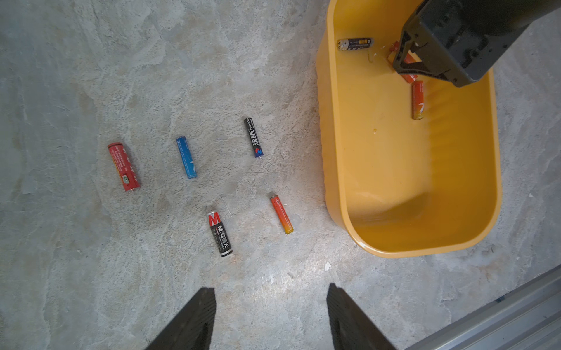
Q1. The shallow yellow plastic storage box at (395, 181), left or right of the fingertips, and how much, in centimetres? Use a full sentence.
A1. In the left-right direction, the shallow yellow plastic storage box at (395, 181) is displaced from the claw by 15 centimeters right.

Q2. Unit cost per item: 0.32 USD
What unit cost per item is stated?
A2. 0.32 USD

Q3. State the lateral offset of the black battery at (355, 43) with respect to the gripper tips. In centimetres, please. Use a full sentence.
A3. The side offset from the fingertips to the black battery at (355, 43) works out to 9 centimeters right.

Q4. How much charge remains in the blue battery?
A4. The photo cannot show that.

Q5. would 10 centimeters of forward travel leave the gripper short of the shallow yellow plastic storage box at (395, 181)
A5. Yes

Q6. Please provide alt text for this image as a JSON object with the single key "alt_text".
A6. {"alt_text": "Several batteries lie on a grey surface beside a yellow plastic container that holds more batteries."}

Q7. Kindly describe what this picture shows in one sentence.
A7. The picture shows batteries of various colours scattered on a mottled grey surface, next to a yellow container with further batteries inside it and dark gripper parts at the edges of the view.

